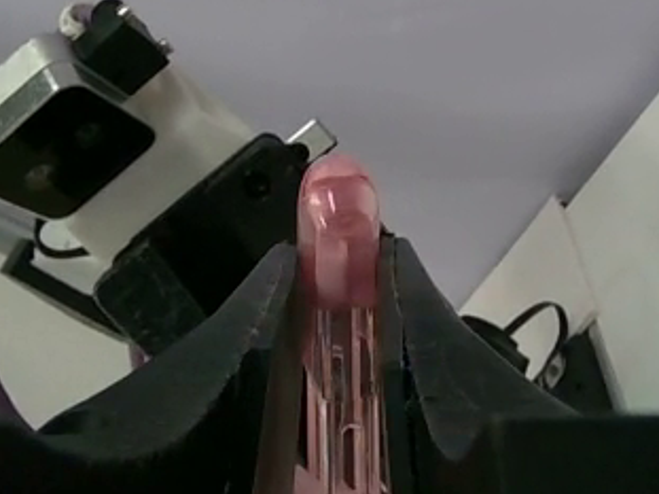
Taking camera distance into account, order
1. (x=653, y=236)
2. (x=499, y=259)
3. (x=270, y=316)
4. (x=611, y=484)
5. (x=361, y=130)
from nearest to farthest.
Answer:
(x=611, y=484)
(x=270, y=316)
(x=653, y=236)
(x=361, y=130)
(x=499, y=259)

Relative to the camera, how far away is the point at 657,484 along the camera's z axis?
0.03 meters

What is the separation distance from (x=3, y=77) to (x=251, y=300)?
14.2cm

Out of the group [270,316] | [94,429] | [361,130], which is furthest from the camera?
[361,130]

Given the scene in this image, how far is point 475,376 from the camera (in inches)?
3.47

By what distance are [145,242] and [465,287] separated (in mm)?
635

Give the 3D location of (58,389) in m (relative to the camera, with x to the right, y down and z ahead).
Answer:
(-0.286, 0.148, 0.924)

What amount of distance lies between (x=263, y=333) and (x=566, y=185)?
701 millimetres

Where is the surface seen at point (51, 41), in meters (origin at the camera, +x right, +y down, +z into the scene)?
(-0.075, -0.056, 0.226)

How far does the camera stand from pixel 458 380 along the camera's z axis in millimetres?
87

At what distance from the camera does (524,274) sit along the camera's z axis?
76.0 cm

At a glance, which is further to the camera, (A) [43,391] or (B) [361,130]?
(A) [43,391]

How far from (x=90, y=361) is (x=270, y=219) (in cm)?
72.5

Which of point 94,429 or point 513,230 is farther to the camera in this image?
point 513,230

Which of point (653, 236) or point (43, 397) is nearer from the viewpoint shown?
point (653, 236)

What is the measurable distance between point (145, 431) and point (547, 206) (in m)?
0.74

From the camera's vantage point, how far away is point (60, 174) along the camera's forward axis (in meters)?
0.23

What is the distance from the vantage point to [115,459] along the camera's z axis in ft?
0.17

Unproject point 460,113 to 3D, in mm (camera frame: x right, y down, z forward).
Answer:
(118, -120, 739)

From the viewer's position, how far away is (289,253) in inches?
5.57

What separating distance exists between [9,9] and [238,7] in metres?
0.20

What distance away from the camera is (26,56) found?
0.735 ft

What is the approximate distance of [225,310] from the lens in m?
0.11
